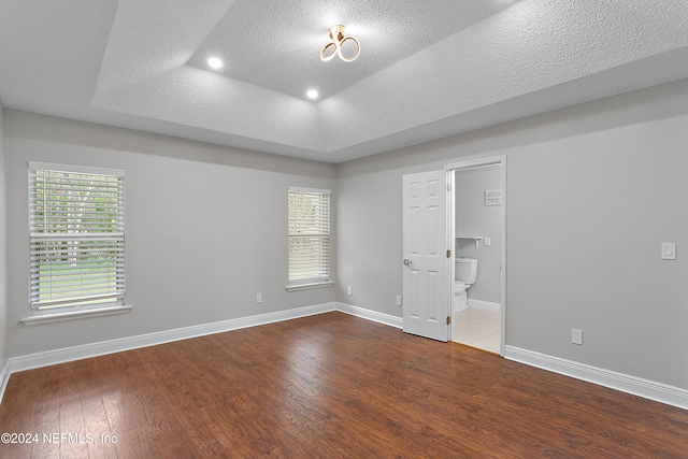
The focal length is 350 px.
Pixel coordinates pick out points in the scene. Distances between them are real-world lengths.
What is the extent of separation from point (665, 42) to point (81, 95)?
439 cm

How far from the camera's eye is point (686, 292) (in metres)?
2.62

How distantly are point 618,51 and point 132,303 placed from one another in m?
4.98

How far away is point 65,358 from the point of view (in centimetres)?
351

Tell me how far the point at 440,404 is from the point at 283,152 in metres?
3.71

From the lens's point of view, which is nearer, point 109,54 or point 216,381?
point 109,54

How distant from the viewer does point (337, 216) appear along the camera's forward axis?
19.1 ft

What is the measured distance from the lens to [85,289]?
362 cm

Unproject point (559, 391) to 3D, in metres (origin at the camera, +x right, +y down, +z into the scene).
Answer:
(1.78, 1.34, 2.86)

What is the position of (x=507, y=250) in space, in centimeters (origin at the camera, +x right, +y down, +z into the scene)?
(172, 23, 364)

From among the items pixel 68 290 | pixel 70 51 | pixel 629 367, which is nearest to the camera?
pixel 70 51

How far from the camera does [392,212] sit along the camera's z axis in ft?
16.1

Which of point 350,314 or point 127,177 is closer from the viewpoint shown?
point 127,177

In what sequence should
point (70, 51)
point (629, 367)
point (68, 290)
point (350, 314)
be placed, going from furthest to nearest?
point (350, 314) > point (68, 290) > point (629, 367) > point (70, 51)

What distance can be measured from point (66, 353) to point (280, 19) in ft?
12.4

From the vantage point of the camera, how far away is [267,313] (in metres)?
4.98

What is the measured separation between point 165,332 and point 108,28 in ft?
10.7

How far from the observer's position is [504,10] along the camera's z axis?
2545 millimetres

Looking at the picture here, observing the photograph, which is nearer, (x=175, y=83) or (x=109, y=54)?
(x=109, y=54)

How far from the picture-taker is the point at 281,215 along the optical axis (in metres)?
5.16

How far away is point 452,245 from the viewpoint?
428 cm

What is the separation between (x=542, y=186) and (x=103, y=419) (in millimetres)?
4157

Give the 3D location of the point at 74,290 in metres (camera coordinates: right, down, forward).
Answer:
(-2.77, 0.63, 3.57)
